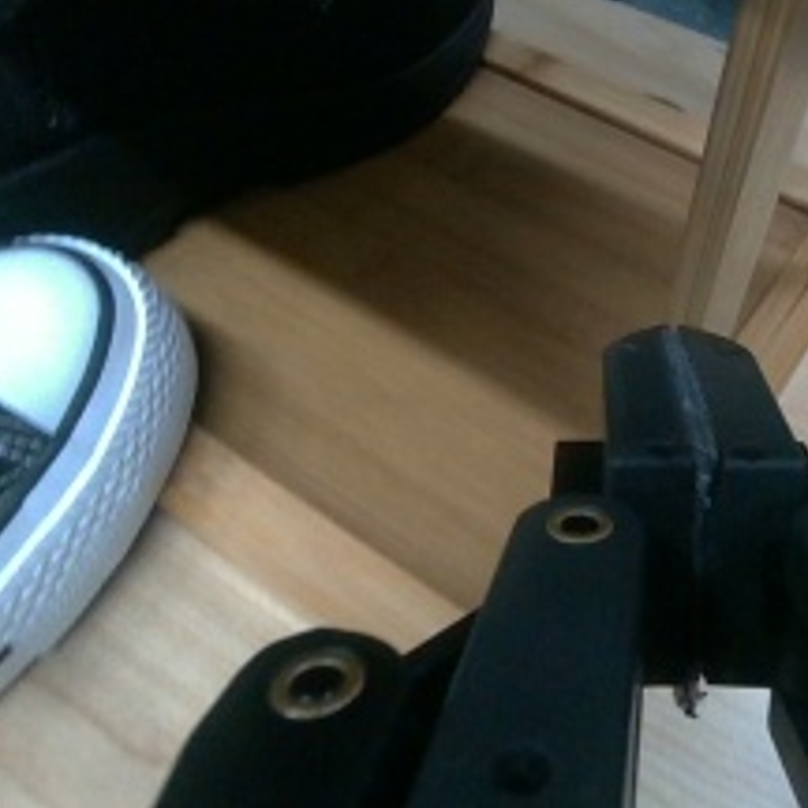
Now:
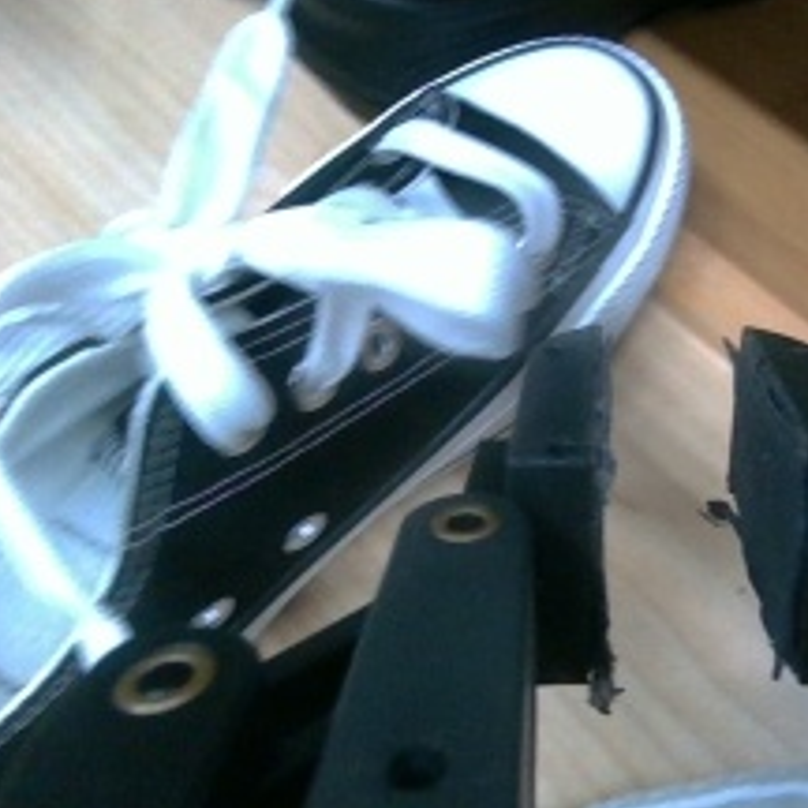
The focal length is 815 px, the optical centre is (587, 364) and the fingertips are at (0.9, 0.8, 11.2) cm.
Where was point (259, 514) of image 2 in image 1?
out of view
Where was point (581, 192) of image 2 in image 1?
out of view
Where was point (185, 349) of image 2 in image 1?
out of view
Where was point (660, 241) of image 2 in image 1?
[125, 461]
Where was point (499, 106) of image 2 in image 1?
out of view
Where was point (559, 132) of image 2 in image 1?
out of view
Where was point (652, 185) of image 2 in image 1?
[102, 398]
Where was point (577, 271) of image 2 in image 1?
out of view
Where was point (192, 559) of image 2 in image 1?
out of view
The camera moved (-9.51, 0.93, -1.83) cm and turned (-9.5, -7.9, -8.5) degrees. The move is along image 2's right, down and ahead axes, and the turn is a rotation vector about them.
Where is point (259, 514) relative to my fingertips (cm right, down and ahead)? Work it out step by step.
Match in image 1: out of view, so can't triangulate
Depth ~ 14.5 cm
Right of the camera = (x - centre x) * depth / focal length = (259 - 587) * 14.5 / 815 = -5.8 cm
Down from the camera = (y - centre y) * depth / focal length = (514 - 364) * 14.5 / 815 = 2.7 cm
From the fingertips = (right, down, depth) - fingertips = (-5.8, 2.7, 14.5) - (0.9, 0.8, 11.2) = (-6.7, 1.9, 3.3) cm
Between the fingers? no
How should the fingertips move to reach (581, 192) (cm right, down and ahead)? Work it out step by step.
Match in image 1: out of view, so can't triangulate
Depth ~ 19.5 cm
Right of the camera = (x - centre x) * depth / focal length = (581 - 587) * 19.5 / 815 = -0.1 cm
Down from the camera = (y - centre y) * depth / focal length = (192 - 364) * 19.5 / 815 = -4.1 cm
From the fingertips = (right, down, depth) - fingertips = (-0.1, -4.1, 19.5) - (0.9, 0.8, 11.2) = (-1.0, -4.9, 8.3) cm
Between the fingers? no
